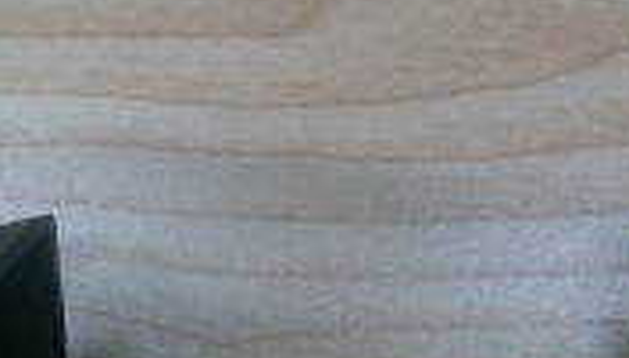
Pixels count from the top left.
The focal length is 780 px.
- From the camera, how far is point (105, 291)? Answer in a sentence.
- Point (105, 291) has a depth from the camera of 13.5 centimetres.
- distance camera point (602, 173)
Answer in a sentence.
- Point (602, 173) sits 14.8 centimetres from the camera.
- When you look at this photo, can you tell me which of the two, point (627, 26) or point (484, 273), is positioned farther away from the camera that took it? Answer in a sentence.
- Ranking point (627, 26) and point (484, 273) by depth, the farther comes out as point (627, 26).
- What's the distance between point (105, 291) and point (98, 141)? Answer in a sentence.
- As the crow flies, point (105, 291) to point (98, 141) is 3.1 centimetres.
